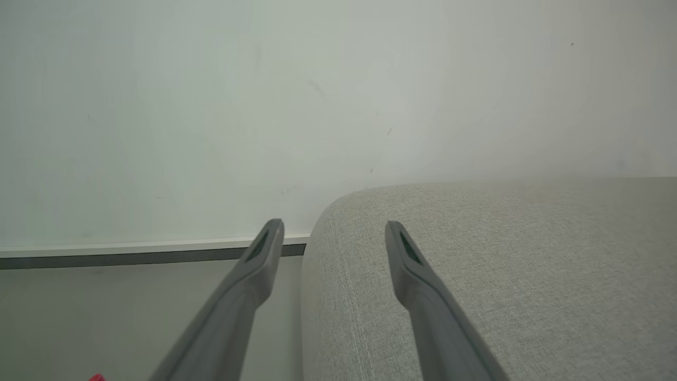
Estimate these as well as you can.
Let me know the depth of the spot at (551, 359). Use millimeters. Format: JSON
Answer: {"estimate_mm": 150}
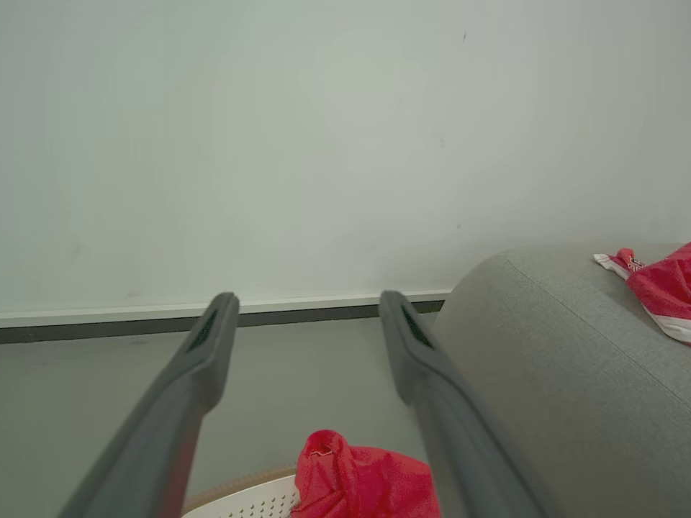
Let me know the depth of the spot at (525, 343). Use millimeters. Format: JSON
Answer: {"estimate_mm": 489}
